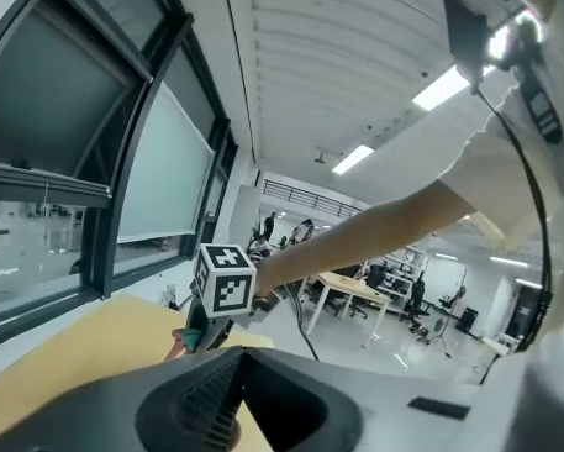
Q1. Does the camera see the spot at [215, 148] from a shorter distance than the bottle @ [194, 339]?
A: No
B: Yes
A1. A

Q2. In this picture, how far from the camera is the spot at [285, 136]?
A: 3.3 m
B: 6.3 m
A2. A

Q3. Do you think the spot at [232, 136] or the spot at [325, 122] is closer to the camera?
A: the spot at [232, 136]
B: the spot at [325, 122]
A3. B

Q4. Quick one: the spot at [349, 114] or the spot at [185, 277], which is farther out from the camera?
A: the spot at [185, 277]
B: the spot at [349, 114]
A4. B

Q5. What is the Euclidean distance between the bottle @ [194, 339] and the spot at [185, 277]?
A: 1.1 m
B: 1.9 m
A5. B

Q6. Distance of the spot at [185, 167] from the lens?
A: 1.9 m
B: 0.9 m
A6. A

